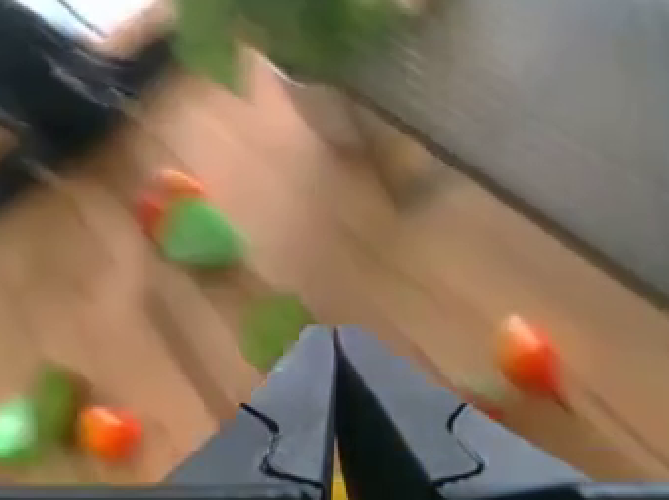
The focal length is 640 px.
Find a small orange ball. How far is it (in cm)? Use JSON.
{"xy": [105, 423], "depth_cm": 42.7}
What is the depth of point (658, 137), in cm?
25.9
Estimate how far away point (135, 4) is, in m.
0.767
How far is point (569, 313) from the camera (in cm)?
37.3
